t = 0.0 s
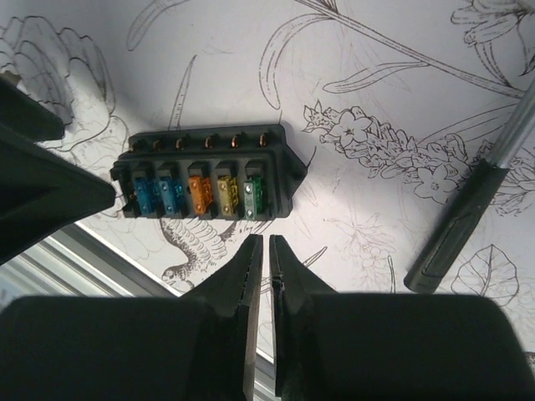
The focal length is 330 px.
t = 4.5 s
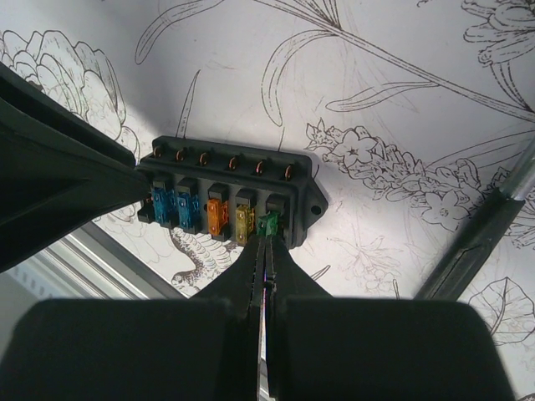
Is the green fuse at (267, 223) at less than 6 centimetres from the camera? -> no
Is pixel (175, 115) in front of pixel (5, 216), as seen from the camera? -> no
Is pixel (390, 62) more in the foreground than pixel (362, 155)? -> yes
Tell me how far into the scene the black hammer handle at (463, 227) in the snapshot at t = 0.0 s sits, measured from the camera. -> around 16 centimetres
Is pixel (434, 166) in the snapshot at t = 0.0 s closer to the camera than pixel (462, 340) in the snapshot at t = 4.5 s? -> no
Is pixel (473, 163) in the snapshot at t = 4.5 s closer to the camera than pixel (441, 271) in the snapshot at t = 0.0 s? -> yes
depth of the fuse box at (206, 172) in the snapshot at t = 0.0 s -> around 16 centimetres
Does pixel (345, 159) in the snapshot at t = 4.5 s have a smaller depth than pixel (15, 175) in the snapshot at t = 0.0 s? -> no
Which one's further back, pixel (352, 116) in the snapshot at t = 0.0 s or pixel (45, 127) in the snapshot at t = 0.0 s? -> pixel (45, 127) in the snapshot at t = 0.0 s
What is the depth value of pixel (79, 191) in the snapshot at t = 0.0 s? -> around 16 centimetres
